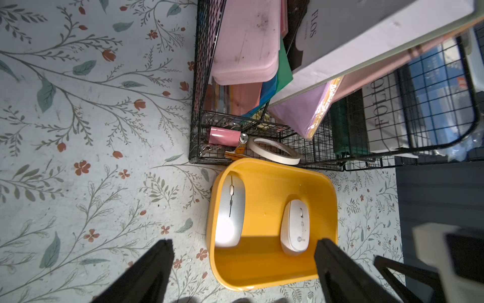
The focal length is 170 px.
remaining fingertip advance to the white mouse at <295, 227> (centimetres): 16
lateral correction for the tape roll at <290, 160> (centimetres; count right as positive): +8
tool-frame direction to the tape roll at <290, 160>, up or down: down
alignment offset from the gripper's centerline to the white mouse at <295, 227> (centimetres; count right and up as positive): [+10, -17]
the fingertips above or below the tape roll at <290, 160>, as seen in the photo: below
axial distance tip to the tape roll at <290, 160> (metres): 0.17
